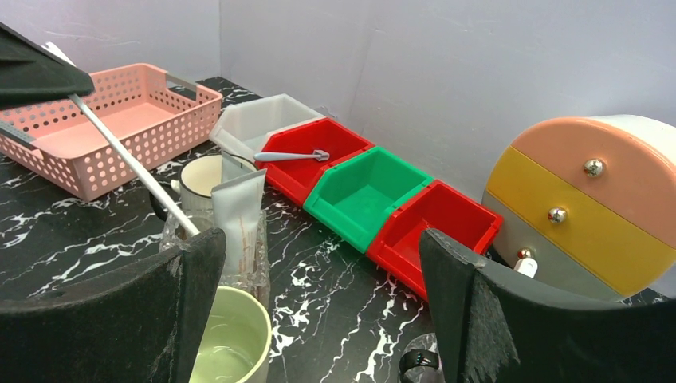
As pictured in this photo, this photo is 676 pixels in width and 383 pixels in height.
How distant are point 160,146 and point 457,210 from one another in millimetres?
484

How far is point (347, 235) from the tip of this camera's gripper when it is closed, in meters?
0.339

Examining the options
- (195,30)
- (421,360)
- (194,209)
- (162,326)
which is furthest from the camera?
(195,30)

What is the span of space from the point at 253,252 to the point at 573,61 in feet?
1.829

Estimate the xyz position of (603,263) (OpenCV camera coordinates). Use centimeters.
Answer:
(32.1, 8.3, 41.4)

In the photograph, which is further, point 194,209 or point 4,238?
point 4,238

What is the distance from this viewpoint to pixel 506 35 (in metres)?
0.564

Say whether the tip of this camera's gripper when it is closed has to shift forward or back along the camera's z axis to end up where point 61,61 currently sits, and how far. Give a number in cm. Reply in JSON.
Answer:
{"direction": "forward", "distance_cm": 9.8}

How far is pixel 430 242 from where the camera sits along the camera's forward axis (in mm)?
132

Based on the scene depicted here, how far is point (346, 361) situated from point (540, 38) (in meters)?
0.556

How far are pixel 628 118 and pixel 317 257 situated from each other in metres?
0.465

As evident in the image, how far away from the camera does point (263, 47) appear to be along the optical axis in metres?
0.817

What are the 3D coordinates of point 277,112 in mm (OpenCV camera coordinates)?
(-125, -171, 711)

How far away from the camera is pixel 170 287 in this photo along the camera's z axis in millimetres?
99

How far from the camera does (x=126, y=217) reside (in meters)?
0.473

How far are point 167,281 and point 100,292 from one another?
0.022m

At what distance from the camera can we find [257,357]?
30.4 cm

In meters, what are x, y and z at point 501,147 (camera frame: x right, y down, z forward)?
(0.302, -0.088, 0.636)

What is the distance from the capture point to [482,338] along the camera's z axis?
0.285 ft

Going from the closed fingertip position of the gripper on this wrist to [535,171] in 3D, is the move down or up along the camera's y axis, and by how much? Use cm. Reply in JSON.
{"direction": "up", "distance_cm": 4.9}

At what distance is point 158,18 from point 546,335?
2.867 ft

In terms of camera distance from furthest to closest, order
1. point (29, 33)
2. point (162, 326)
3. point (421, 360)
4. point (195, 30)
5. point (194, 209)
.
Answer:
point (195, 30) → point (29, 33) → point (194, 209) → point (421, 360) → point (162, 326)

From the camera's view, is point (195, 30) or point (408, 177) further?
point (195, 30)

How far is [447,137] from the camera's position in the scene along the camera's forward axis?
68.1 cm

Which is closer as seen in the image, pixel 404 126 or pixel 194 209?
pixel 194 209

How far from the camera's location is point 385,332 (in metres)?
0.413

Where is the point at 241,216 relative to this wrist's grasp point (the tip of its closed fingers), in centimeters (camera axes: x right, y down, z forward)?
(-7.2, 0.0, 13.3)
